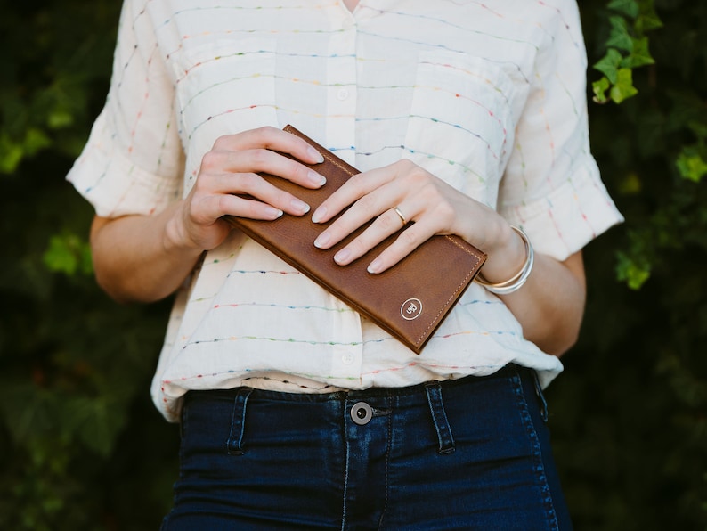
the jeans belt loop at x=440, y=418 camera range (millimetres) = 1034
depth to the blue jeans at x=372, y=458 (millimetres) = 1016
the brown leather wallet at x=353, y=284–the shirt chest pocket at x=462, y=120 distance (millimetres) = 192
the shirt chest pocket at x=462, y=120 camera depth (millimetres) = 1080
